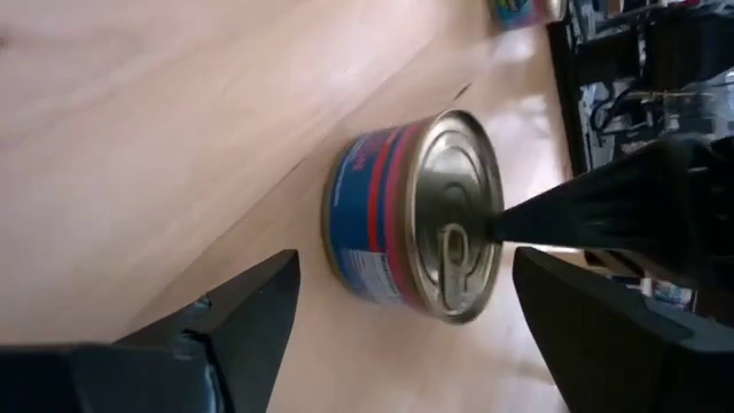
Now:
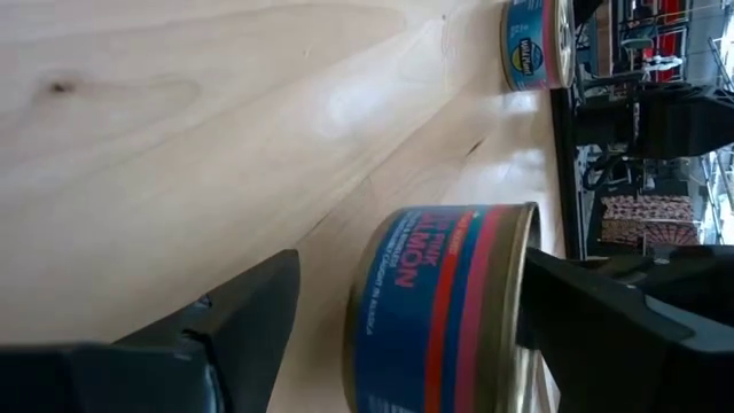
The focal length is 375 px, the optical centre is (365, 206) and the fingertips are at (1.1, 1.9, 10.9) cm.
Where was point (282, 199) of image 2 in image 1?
[250, 150]
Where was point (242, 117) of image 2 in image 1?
[196, 68]
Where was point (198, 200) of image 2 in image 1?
[158, 153]
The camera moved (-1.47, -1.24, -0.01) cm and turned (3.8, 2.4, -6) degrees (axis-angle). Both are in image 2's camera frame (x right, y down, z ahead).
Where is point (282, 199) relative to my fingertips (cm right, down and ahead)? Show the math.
In image 1: (250, 150)
Lens distortion: small
Without the rotation = (250, 150) rotated by (-3.8, -2.4, 6) degrees = (239, 162)
Parallax in x = 239 - 282 = -43 px
Pixels from centre = 239 - 365 = -126 px
Depth = (focal length · move right - pixels from centre · move ahead) / parallax = (375 · (-1.47) - (-126) · (-0.01)) / (-43) = (-551.25 - 1.26) / (-43) = -552.51 / (-43) = 12.8 cm
Right of the camera = (x - centre x) · depth / focal length = (282 - 365) · 12.8 / 375 = -2.8 cm
Down from the camera = (y - centre y) · depth / focal length = (199 - 206) · 12.8 / 375 = -0.2 cm
From the fingertips = (right, down, depth) - fingertips = (-2.8, -0.2, 12.8) - (1.1, 1.9, 10.9) = (-3.9, -2.1, 1.9) cm
If I closed now, would that point be between the fingertips? no
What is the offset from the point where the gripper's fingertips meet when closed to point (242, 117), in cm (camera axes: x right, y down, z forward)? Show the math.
In image 1: (196, 68)
Lens distortion: small
Without the rotation = (196, 68) rotated by (-3.8, -2.4, 6) degrees = (195, 76)
Parallax in x = 195 - 242 = -47 px
Pixels from centre = 195 - 365 = -170 px
Depth = (focal length · move right - pixels from centre · move ahead) / parallax = (375 · (-1.47) - (-170) · (-0.01)) / (-47) = (-551.25 - 1.7) / (-47) = -552.95 / (-47) = 11.8 cm
Right of the camera = (x - centre x) · depth / focal length = (242 - 365) · 11.8 / 375 = -3.9 cm
Down from the camera = (y - centre y) · depth / focal length = (117 - 206) · 11.8 / 375 = -2.8 cm
From the fingertips = (right, down, depth) - fingertips = (-3.9, -2.8, 11.8) - (1.1, 1.9, 10.9) = (-5.0, -4.7, 0.9) cm
If I closed now, would that point be between the fingertips? no
